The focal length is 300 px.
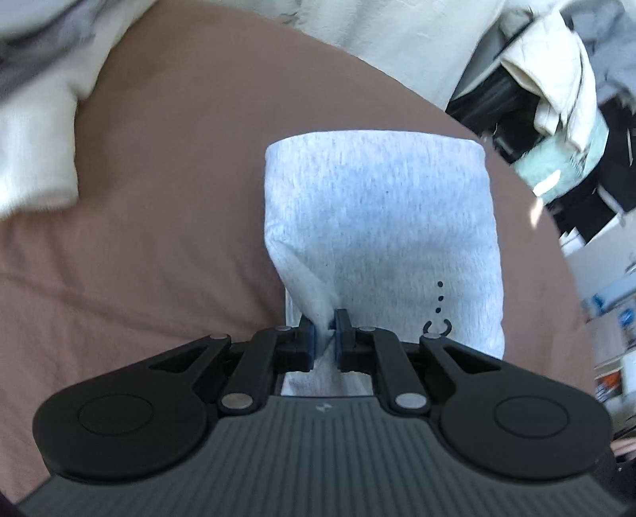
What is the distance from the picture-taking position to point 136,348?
0.144m

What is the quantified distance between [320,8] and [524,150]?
3.168ft

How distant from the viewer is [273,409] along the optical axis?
62 millimetres

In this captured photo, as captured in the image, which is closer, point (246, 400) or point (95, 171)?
point (246, 400)

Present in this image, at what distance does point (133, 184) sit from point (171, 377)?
0.173 m

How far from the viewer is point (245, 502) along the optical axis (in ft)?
0.117

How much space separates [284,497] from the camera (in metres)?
0.038

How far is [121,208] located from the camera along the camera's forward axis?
0.169 m

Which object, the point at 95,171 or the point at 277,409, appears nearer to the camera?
the point at 277,409

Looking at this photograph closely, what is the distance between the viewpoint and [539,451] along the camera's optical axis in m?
0.039

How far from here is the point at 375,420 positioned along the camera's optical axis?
0.058 meters

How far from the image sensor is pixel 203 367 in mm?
76

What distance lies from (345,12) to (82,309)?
641 mm

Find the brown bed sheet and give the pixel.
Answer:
(159, 199)

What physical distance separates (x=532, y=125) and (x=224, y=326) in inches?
46.42

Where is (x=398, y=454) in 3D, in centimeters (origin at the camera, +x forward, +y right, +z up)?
(4.7, 1.5, -3.8)

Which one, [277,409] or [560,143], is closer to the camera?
[277,409]

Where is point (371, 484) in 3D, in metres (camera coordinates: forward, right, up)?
(0.041, 0.009, -0.040)

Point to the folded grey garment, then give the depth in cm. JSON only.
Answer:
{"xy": [381, 222], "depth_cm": 18.3}
